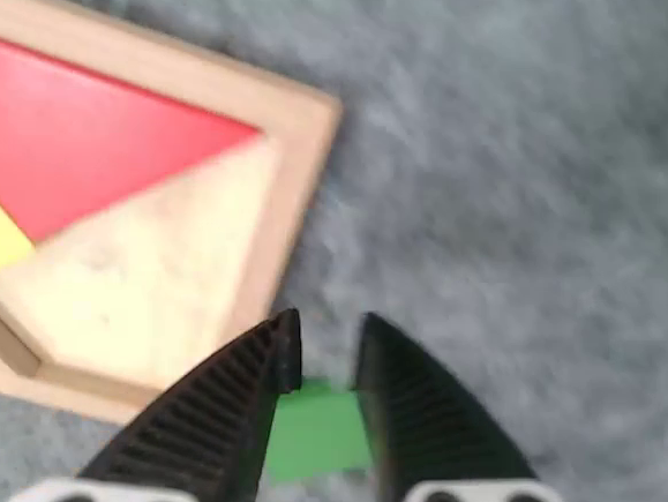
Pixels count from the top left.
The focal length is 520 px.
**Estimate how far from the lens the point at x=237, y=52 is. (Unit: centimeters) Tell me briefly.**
In this image, the depth of the point at x=237, y=52 is roughly 11.8 cm.

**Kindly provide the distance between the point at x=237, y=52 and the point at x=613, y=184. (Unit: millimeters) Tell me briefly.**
Going straight from the point at x=237, y=52 to the point at x=613, y=184 covers 96 mm.

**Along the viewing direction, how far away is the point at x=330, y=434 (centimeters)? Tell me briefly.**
In this image, the depth of the point at x=330, y=434 is roughly 16.8 cm.

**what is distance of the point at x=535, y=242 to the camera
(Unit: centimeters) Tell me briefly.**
In this image, the depth of the point at x=535, y=242 is roughly 13.8 cm.

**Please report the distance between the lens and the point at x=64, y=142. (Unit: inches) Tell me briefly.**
The point at x=64, y=142 appears at a camera distance of 4.8 in.

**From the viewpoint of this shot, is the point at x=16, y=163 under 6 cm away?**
No

